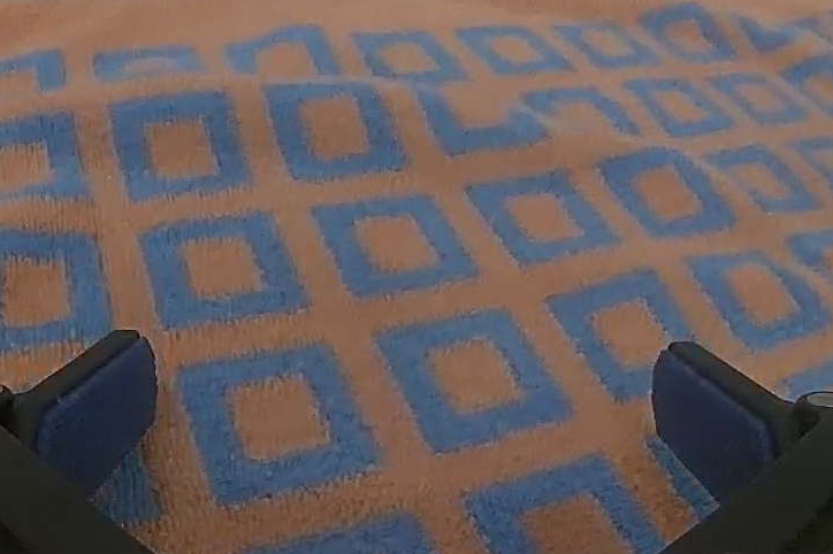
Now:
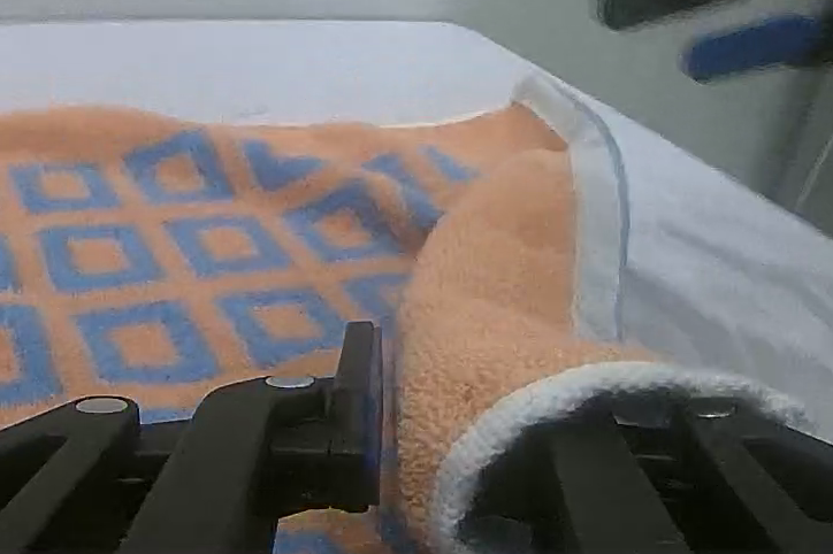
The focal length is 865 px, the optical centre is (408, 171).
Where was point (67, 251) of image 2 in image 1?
[656, 101]
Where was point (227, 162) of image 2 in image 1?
[725, 30]
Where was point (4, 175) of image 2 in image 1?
[551, 33]
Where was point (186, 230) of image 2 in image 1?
[725, 85]
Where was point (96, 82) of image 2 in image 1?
out of view
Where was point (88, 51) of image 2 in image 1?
out of view
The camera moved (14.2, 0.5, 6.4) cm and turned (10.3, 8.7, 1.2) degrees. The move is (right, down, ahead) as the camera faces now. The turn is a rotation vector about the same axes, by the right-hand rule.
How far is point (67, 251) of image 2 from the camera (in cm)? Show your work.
Match in image 1: (656, 101)
Lens distortion: too large to triangulate
Depth by eye ≈ 24.1 cm
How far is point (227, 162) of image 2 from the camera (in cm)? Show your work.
Match in image 1: (725, 30)
Lens distortion: too large to triangulate
Depth by eye ≈ 30.2 cm
